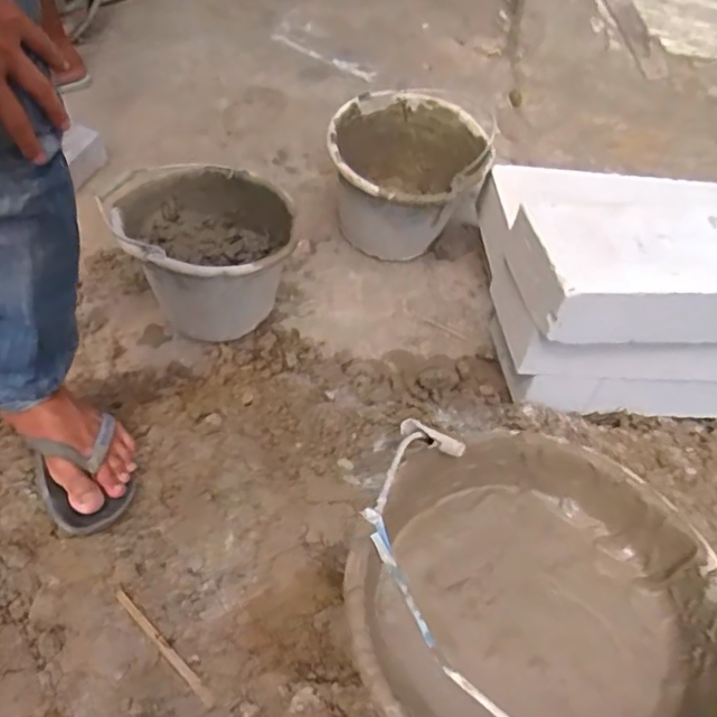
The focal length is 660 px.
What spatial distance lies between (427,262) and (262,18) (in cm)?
82.0

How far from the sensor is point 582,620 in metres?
0.550

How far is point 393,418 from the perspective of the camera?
0.941 metres

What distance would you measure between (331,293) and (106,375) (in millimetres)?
396

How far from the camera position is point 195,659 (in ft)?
2.069

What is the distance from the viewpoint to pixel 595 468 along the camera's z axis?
59.4cm

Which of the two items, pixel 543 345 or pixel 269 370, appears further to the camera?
pixel 269 370

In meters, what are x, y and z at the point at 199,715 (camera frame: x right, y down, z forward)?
(-0.140, 0.310, 0.586)

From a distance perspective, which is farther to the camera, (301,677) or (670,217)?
(670,217)

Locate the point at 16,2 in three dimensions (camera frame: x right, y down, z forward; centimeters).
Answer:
(-25.4, -26.4, 45.2)

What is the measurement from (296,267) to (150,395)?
0.332 metres

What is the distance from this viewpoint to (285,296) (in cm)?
111.2

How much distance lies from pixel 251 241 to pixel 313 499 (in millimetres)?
452

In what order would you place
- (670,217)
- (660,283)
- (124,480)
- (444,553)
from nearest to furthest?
(444,553) < (124,480) < (660,283) < (670,217)

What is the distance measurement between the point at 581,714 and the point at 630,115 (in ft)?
4.260

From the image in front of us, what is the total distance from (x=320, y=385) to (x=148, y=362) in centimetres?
27.6

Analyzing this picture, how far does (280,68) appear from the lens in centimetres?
145.4

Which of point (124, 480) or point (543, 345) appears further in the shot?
point (543, 345)

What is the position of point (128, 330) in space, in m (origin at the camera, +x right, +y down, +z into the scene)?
(-0.379, -0.046, 1.049)

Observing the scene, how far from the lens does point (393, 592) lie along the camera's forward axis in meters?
0.542

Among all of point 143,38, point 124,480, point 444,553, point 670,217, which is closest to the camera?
point 444,553

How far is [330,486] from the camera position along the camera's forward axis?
80.9cm

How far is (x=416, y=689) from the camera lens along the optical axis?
50.1cm
